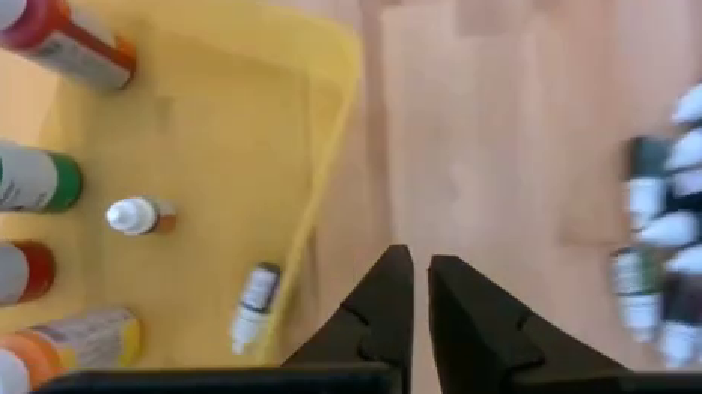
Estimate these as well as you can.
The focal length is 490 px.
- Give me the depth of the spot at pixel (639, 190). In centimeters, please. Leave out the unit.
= 24.8
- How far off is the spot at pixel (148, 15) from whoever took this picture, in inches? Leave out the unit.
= 10.8
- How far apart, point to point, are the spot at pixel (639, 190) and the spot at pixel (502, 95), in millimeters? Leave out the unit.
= 89
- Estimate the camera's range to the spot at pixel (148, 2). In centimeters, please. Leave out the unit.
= 25.3
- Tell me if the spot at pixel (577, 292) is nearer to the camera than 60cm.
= yes
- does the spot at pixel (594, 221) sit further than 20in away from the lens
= no
